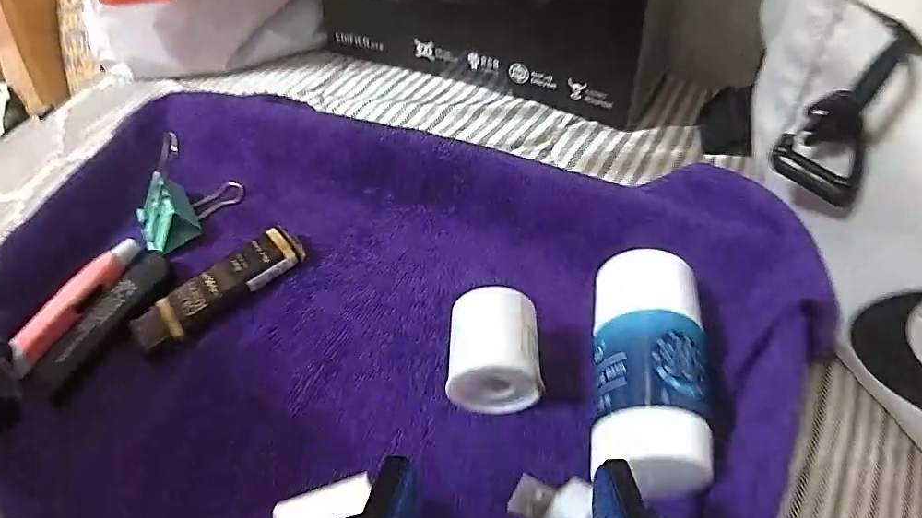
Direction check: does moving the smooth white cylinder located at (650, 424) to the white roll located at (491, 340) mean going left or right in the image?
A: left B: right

A

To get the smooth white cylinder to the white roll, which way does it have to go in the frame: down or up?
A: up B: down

A

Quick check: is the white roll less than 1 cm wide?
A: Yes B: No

B

